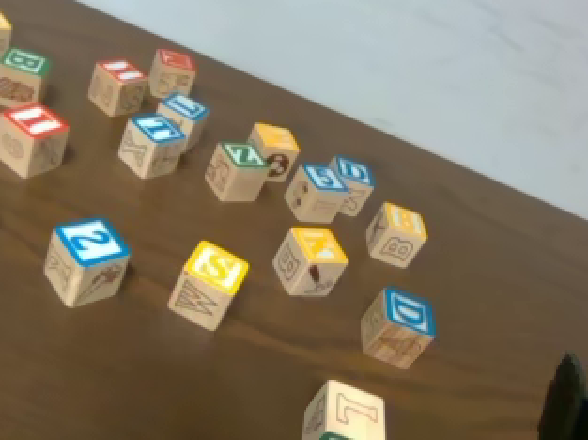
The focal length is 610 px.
Q1. Which direction, left or right, must x grow across the image so that the pale-sided cube at (89, 252) gets a smaller x than the yellow-faced cube at (215, 271)?
A1. right

Q2. If only the left half of the picture were kept, would the pale-sided cube at (89, 252) be cropped out?
A2. no

